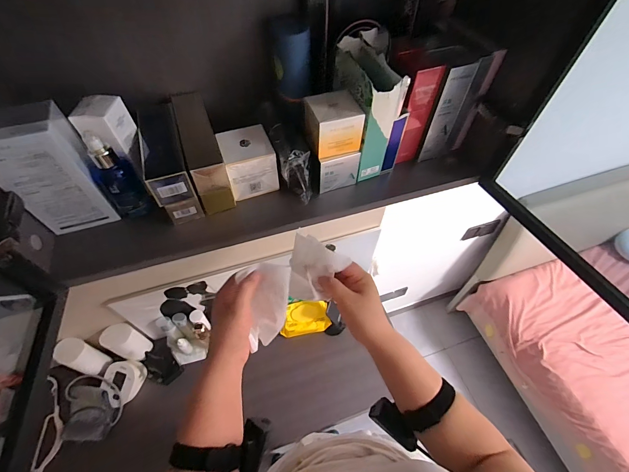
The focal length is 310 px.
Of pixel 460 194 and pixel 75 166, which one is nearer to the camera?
pixel 75 166

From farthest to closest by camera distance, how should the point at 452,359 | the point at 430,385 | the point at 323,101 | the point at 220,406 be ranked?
the point at 452,359
the point at 323,101
the point at 430,385
the point at 220,406

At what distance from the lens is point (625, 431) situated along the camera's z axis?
1357 millimetres

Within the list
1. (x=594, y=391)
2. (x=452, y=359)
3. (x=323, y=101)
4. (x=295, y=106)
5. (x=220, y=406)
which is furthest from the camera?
(x=452, y=359)

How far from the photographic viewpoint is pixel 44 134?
352 mm

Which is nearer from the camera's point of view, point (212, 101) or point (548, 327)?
point (212, 101)

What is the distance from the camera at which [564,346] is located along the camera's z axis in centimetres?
151.8

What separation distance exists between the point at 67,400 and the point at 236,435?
1084 mm

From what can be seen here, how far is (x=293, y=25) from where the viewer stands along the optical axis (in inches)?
19.06

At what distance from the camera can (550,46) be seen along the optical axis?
40.2cm

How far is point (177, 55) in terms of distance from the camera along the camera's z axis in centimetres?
47.9

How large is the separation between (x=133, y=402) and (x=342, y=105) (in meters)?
1.188

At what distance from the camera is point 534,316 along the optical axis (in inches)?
64.06

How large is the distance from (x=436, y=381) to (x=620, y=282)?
2.254 metres

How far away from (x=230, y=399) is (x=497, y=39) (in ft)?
2.051

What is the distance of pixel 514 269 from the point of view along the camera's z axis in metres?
1.696

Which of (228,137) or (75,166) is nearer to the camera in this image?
(75,166)

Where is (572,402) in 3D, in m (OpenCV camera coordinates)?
(1.187, 0.766, 1.444)

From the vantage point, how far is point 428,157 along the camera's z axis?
1.885ft

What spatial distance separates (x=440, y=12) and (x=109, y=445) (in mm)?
1454

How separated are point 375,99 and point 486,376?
1.994 m

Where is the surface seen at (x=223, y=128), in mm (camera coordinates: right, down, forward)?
(-161, -190, 555)

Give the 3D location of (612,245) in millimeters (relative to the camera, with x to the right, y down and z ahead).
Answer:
(1718, 57, 1805)
